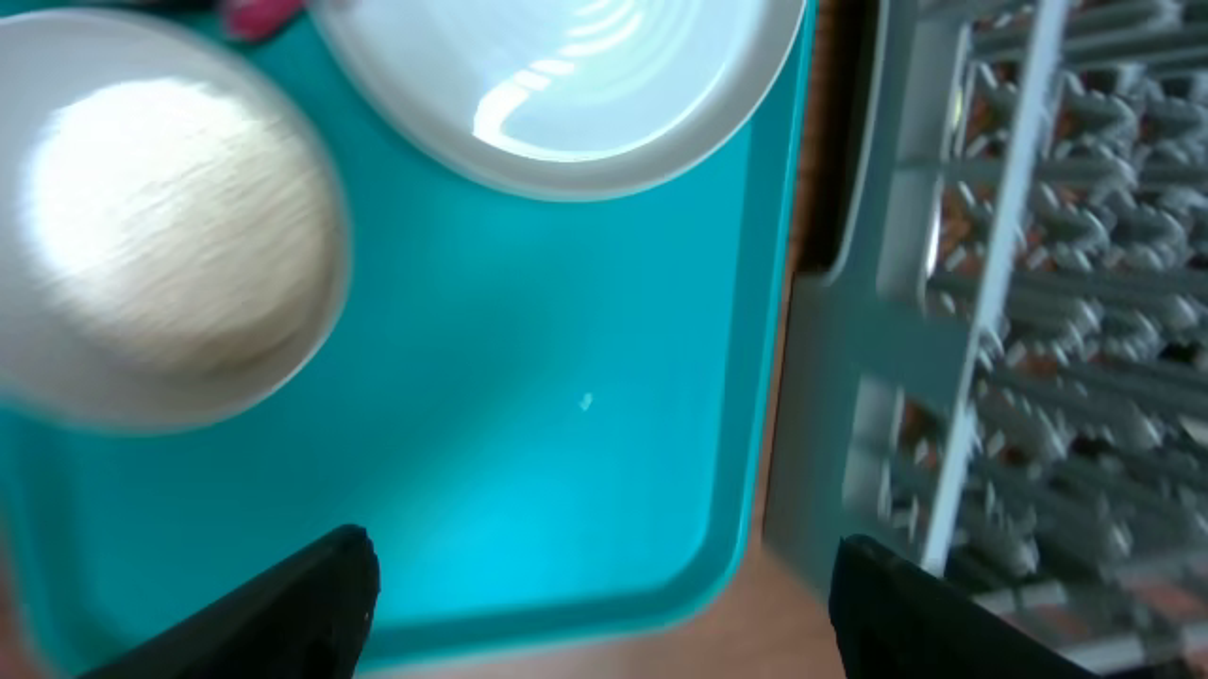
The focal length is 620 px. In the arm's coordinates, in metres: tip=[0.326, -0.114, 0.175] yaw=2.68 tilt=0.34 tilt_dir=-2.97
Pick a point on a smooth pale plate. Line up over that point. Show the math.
Smooth pale plate: pixel (569, 97)
Spot straight below the gripper: (488, 317)
Gap right in the image ≈ 0.033 m
Gap up in the image ≈ 0.088 m
Image right, in the arm's axes = (cos(yaw), sin(yaw)) = (cos(2.68), sin(2.68)) = (-0.895, 0.445)
Image up, in the arm's axes = (-sin(yaw), cos(yaw)) = (-0.445, -0.895)
Move = gap right × image right + gap up × image up = 0.033 × (-0.895, 0.445) + 0.088 × (-0.445, -0.895) = (-0.069, -0.064) m
New position = tip + move = (0.326, -0.114) + (-0.069, -0.064) = (0.257, -0.178) m
Length of the move = √((-0.069)² + (-0.064)²) = 0.094 m
Already lined up (within 0.02 m)? 0.094 ≥ 0.02, so no
